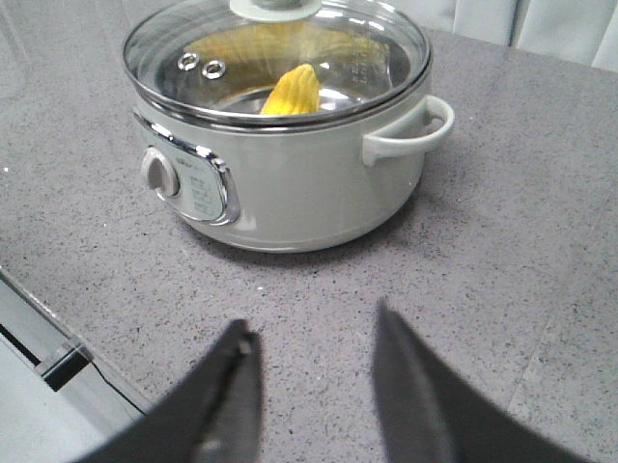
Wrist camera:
The point at (150, 366) appears at a camera distance of three hundred thirty-six millimetres.
The point at (563, 48) appears at a camera distance of six hundred thirty-four millimetres.
Of the point at (477, 152) and the point at (564, 230), the more remote from the camera is the point at (477, 152).
Seen from the camera, of the point at (70, 181) and the point at (174, 258) the further one is the point at (70, 181).
The z-distance from the camera to the point at (361, 40) is four hundred forty-four millimetres.
Between the point at (70, 181) and the point at (150, 366), the distance is two hundred forty-seven millimetres.
